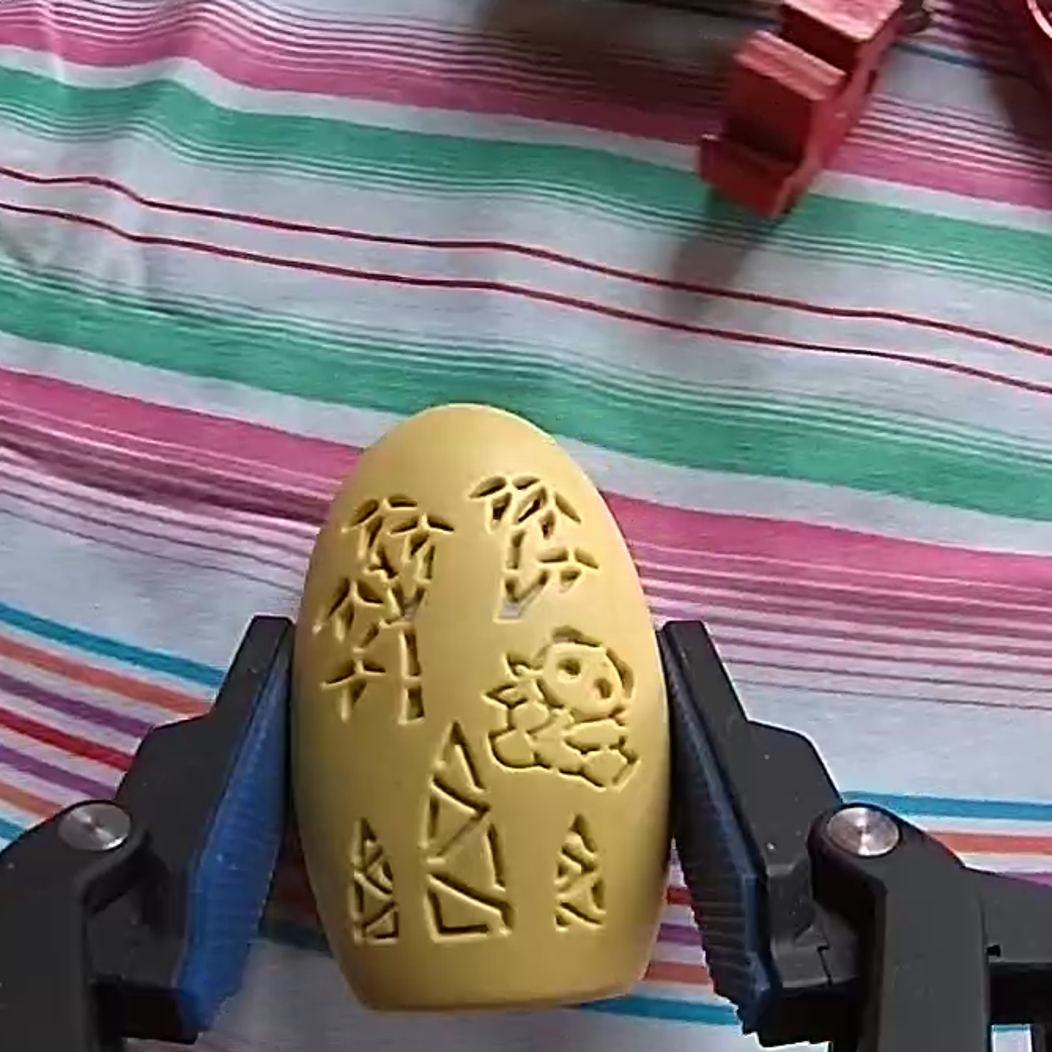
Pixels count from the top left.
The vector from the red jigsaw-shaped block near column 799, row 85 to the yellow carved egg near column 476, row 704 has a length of 101 mm.
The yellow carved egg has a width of 41 mm.
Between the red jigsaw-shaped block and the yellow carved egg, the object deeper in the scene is the red jigsaw-shaped block.
